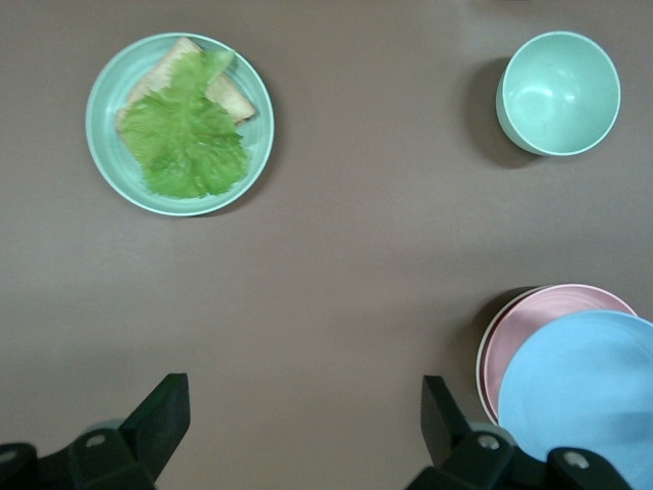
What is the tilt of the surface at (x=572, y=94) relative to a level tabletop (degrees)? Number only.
32
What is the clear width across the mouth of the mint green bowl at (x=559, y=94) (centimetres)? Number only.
12.3
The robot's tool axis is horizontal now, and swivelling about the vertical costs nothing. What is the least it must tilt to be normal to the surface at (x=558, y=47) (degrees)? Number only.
28
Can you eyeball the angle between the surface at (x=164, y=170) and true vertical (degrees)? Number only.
78
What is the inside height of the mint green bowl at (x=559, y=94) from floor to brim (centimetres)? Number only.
4.3
